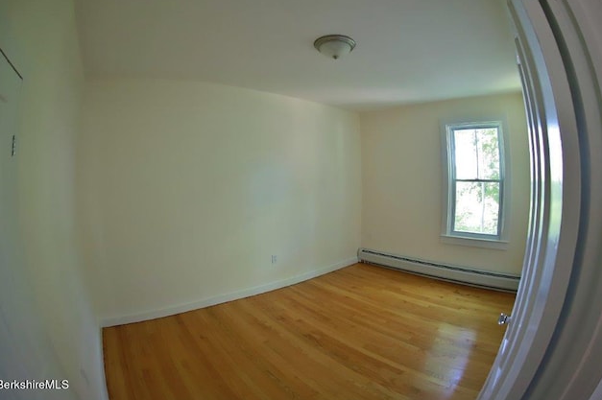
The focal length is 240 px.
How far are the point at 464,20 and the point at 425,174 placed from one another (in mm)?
2463

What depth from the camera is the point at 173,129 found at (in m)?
2.61

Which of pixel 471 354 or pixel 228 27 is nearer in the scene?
pixel 228 27

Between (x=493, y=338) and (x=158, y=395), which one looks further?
(x=493, y=338)

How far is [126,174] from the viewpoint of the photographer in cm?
244

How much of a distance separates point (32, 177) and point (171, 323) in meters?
2.24

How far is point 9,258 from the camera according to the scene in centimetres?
54

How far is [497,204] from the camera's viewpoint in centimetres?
333

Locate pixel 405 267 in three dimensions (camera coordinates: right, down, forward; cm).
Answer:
(168, 107, 389)

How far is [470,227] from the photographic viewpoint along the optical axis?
11.6 feet

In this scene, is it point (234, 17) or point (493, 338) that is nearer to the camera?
point (234, 17)

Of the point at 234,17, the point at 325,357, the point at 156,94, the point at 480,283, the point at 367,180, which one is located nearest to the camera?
the point at 234,17

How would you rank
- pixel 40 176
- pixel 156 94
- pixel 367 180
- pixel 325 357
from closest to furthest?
pixel 40 176, pixel 325 357, pixel 156 94, pixel 367 180

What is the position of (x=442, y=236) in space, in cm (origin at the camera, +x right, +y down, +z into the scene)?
(211, 54, 364)

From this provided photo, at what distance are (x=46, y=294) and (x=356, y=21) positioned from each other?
2045 mm

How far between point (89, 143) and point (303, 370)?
276 cm

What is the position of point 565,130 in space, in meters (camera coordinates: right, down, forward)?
(0.49, -0.13, 0.45)

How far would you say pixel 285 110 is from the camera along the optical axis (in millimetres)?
3333

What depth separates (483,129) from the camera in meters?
3.39

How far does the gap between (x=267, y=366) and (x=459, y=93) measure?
377cm

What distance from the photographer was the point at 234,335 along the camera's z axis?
7.46 ft

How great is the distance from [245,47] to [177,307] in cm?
268

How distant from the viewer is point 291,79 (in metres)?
2.61
